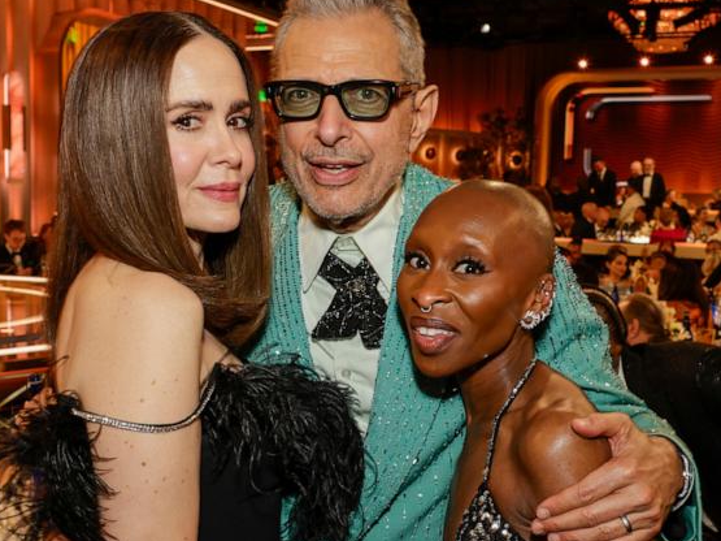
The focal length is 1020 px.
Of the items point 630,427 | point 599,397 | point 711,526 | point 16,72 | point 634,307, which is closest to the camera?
point 630,427

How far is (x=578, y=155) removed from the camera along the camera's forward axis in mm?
19817

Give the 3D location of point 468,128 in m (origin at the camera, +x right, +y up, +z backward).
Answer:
(2.13, 2.81, -20.29)

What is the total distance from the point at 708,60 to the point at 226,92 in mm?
18149

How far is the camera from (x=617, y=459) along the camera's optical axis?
4.29 ft

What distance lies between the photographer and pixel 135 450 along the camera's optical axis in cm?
125

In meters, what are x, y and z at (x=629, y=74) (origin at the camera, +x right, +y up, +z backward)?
(4.85, 3.52, -18.60)

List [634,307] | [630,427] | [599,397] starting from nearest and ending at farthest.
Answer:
[630,427] → [599,397] → [634,307]

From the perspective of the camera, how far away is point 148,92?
1385 mm

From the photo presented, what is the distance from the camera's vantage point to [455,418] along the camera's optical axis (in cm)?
167

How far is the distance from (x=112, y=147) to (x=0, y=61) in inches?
477

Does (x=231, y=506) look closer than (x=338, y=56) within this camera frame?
Yes

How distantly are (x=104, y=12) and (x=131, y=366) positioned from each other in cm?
1326

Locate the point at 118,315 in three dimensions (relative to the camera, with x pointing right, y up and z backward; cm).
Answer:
(-31, -6, -128)

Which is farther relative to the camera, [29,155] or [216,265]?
[29,155]

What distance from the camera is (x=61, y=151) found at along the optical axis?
57.9 inches

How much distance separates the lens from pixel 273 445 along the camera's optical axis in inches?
58.2

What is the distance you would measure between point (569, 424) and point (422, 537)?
1.41ft

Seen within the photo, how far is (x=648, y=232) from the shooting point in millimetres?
12048

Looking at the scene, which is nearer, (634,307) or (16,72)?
(634,307)

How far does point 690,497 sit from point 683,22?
36.0 ft

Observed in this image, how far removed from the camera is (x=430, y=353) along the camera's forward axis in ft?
4.72

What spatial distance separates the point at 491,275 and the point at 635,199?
42.3 feet
